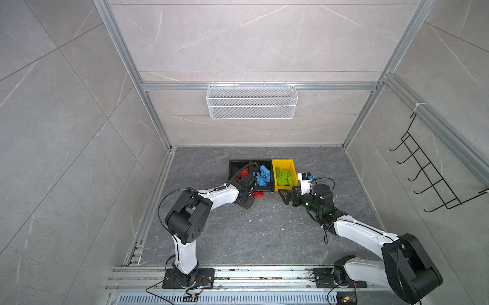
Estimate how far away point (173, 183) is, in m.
1.053
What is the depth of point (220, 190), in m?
0.620
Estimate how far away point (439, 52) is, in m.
0.663
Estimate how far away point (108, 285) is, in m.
0.746
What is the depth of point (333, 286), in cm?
73.1
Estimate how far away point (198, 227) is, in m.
0.512
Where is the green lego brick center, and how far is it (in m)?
(282, 180), 1.034 m
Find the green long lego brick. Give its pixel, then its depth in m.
(285, 172), 1.055 m
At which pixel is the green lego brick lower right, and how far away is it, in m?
(290, 180), 1.019 m
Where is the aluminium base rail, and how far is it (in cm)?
(126, 285), 73.5 cm
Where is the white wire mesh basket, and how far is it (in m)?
(223, 104), 0.903 m
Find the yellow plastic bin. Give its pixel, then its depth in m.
(289, 164), 1.073 m
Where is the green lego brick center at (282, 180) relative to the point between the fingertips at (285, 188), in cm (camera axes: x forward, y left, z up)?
17.5, -1.6, 1.8
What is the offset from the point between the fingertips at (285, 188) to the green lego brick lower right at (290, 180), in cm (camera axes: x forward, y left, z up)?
16.0, -6.0, 1.8
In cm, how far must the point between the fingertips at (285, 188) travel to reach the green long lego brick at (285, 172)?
20.9
